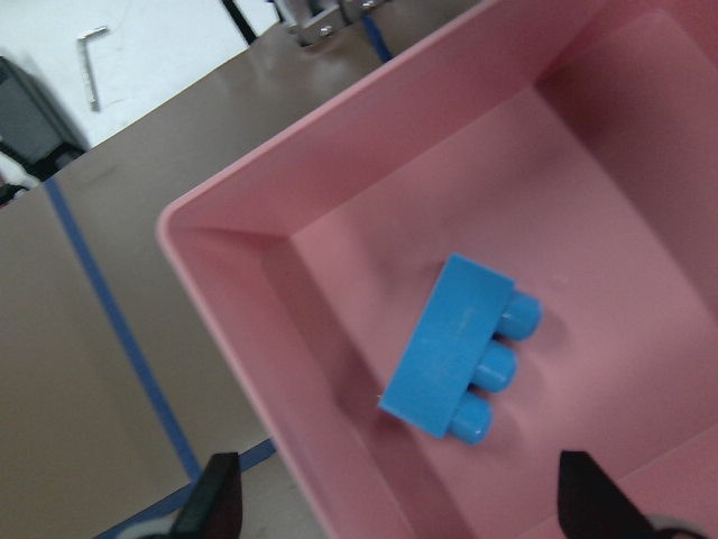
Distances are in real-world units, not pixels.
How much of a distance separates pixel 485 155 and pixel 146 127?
233 mm

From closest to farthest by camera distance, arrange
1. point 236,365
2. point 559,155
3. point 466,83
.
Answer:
point 236,365
point 466,83
point 559,155

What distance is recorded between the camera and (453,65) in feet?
0.802

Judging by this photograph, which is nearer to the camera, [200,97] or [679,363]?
[679,363]

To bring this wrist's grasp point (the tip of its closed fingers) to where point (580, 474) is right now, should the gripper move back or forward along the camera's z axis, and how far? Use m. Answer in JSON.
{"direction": "back", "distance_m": 0.029}

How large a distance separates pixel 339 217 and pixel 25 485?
271mm

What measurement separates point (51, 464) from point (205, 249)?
202 millimetres

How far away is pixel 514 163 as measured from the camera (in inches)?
12.46

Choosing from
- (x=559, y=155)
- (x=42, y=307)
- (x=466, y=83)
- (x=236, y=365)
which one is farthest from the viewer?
(x=42, y=307)

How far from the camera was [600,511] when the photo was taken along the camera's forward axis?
0.119 metres

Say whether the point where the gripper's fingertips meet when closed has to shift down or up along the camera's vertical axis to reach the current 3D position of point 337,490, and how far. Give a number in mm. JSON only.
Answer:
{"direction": "down", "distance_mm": 40}

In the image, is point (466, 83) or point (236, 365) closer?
point (236, 365)

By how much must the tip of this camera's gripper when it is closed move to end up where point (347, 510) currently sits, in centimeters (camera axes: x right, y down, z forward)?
(-1.9, 4.9, 7.0)

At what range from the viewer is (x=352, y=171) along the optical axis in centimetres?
29.2

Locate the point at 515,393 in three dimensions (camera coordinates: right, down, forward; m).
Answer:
(0.087, 0.071, 0.296)

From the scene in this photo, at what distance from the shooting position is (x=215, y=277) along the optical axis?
0.248 meters

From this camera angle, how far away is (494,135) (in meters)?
0.321

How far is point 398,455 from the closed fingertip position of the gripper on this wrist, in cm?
15.0

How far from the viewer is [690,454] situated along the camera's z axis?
0.900 feet

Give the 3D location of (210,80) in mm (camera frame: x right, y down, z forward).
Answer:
(-107, -131, 361)

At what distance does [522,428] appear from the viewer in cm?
29.2

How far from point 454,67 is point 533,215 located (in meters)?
0.107

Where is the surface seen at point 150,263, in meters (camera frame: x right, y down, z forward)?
(-0.141, -0.003, 0.344)

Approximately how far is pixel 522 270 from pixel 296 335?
0.461ft

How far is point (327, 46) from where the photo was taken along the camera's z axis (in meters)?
0.349

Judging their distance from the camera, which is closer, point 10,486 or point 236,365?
point 236,365

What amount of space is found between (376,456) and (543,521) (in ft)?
0.323
